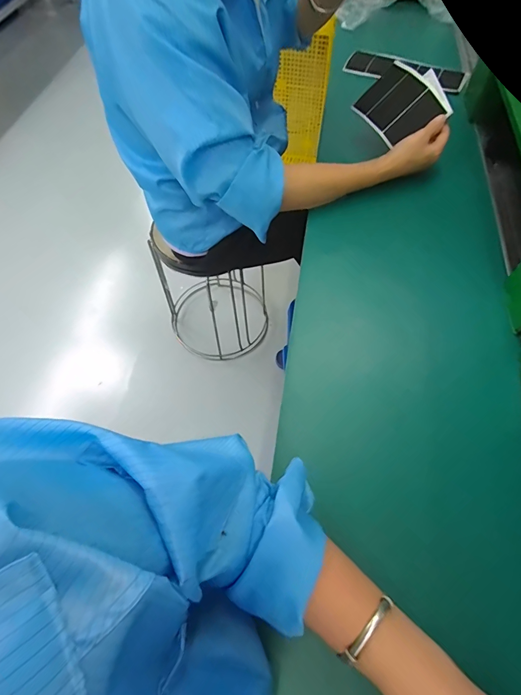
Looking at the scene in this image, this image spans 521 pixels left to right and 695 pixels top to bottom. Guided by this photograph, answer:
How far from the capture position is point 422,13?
97.0cm

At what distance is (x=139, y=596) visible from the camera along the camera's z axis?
0.575 ft

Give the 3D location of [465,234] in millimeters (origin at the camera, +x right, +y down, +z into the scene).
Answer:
(322, -178, 569)

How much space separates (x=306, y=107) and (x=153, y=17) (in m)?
1.485

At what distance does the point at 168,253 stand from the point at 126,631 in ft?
2.857

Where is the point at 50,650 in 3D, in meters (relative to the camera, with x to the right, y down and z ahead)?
(-0.079, 0.113, 0.135)

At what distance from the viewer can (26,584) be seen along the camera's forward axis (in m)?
0.141

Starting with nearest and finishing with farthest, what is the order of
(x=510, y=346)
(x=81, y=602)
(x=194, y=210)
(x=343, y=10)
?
(x=81, y=602), (x=510, y=346), (x=194, y=210), (x=343, y=10)

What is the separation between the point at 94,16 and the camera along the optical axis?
0.467 metres

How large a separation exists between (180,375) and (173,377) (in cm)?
3.7

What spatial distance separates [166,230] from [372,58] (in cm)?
61.8

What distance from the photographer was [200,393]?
4.824 ft

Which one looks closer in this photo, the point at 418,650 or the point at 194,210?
the point at 418,650

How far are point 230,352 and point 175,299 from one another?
336mm

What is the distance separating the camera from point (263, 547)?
0.280 meters

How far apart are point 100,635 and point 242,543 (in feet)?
0.474

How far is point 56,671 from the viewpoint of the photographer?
0.133 metres

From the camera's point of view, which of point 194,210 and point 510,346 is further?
point 194,210

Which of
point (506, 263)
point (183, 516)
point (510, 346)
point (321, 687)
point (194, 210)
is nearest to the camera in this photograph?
point (183, 516)

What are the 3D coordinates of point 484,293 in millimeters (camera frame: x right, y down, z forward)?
(320, -78, 514)

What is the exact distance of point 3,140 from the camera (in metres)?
1.911

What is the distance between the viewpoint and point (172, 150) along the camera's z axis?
0.522m

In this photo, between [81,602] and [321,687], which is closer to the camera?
[81,602]
